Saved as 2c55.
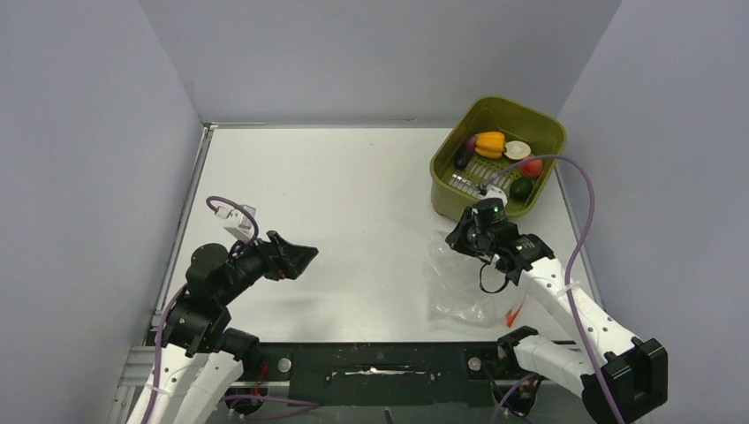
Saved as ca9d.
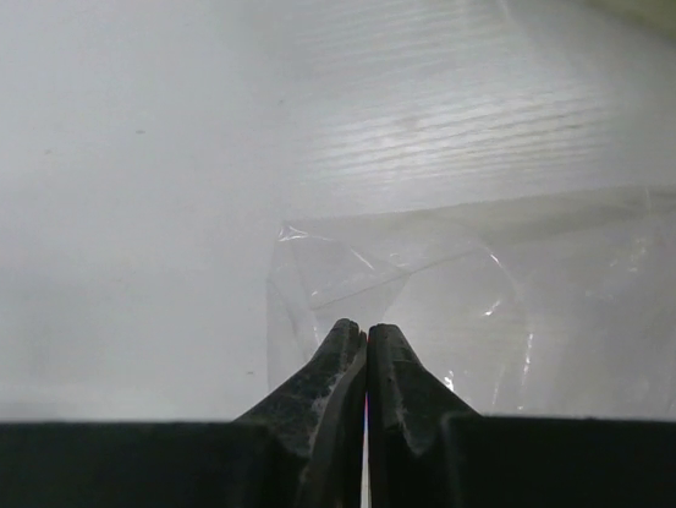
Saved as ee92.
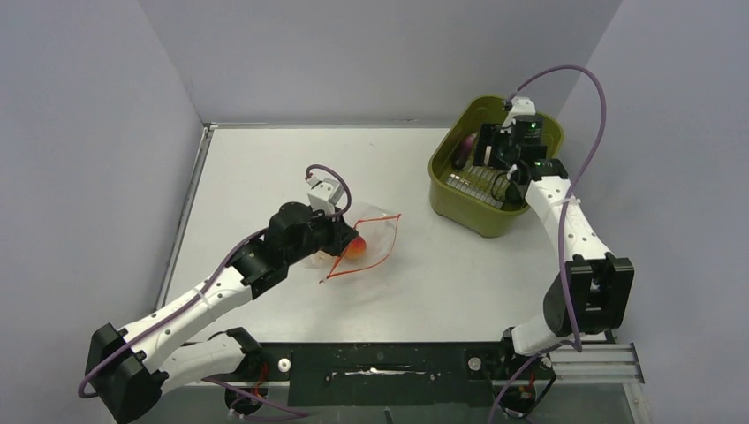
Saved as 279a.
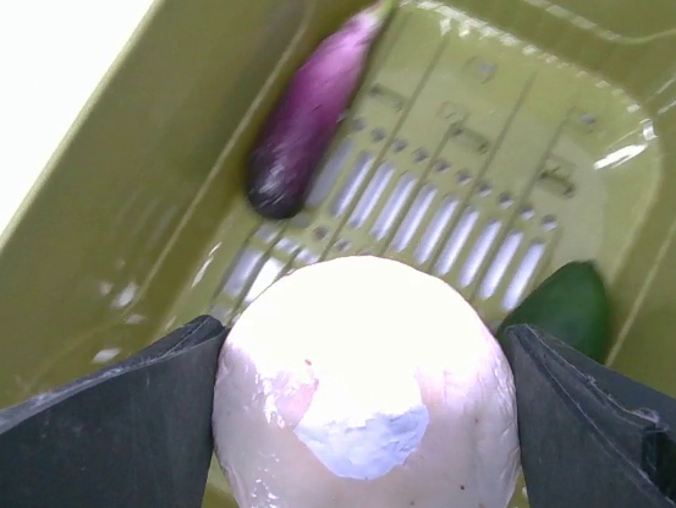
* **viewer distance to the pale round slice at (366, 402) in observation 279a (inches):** 4.1
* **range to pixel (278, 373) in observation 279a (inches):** 4.5
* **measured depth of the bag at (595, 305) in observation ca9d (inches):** 9.4
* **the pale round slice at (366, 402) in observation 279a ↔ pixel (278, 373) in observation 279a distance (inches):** 0.8
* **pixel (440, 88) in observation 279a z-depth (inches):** 13.9
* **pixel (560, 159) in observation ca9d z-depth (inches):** 9.4
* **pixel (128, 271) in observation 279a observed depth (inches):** 11.6
